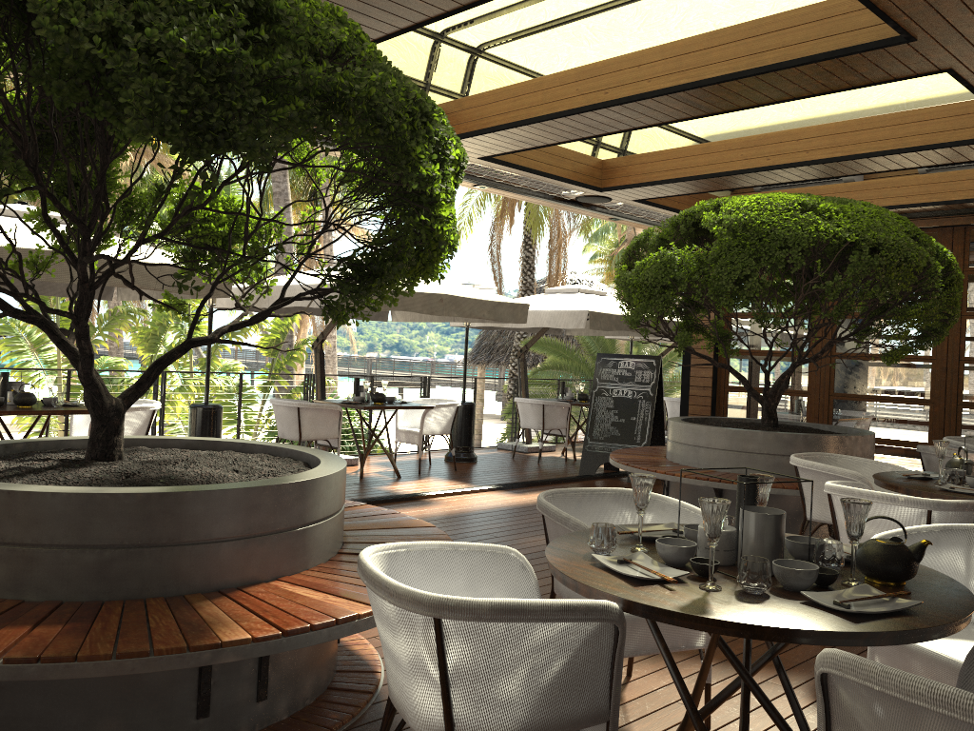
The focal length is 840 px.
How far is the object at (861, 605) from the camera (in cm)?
209.3
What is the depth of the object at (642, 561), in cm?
229.0
